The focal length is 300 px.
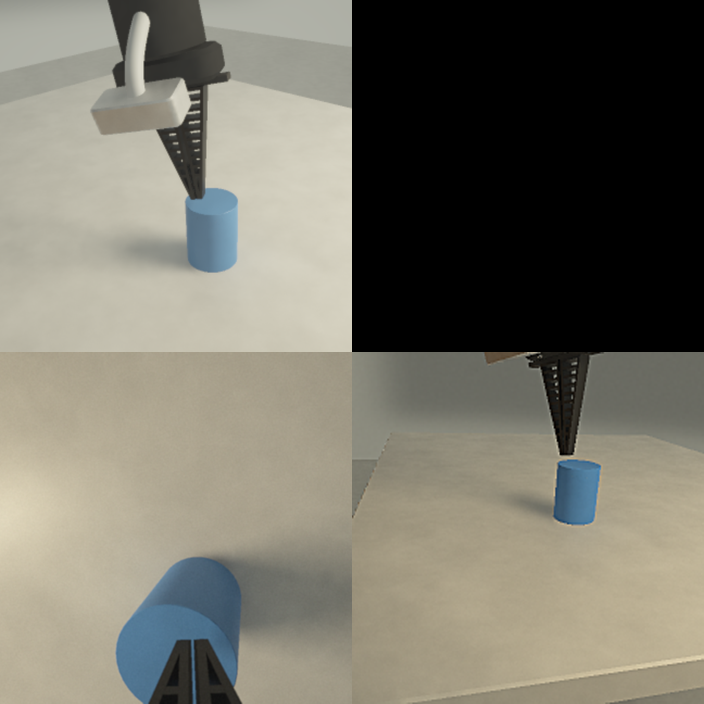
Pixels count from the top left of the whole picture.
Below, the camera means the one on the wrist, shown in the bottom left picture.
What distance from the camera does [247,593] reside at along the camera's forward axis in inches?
7.41

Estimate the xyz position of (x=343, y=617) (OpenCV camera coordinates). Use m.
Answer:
(0.100, 0.053, 0.177)

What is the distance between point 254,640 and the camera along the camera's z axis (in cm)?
19.3

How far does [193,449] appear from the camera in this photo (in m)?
0.179

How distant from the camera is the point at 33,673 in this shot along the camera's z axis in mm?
240

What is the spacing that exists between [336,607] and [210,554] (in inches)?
3.18

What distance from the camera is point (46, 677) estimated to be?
0.237 meters

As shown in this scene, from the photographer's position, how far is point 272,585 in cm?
18.4

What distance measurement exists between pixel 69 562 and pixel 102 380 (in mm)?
119

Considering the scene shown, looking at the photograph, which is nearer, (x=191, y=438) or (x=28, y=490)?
(x=191, y=438)

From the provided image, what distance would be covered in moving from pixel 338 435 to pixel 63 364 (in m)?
0.165

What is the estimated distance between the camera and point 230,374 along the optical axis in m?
0.167

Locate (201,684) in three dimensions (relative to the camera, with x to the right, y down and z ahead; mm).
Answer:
(8, 46, 90)

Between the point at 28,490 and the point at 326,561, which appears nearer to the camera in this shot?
the point at 326,561

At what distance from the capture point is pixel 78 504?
8.00 inches

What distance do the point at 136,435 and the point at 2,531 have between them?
12.1 centimetres
